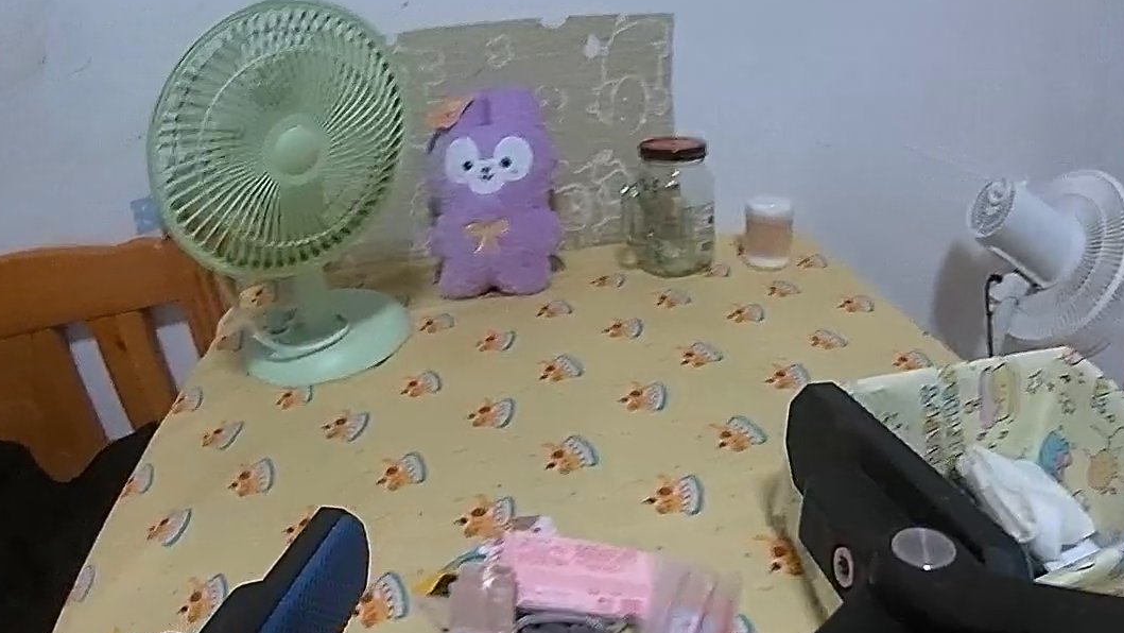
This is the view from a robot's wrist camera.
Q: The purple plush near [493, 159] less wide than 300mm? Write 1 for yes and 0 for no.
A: 1
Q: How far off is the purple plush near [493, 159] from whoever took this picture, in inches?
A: 25.2
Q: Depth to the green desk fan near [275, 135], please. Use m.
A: 0.395
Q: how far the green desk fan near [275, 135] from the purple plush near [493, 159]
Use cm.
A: 27.1
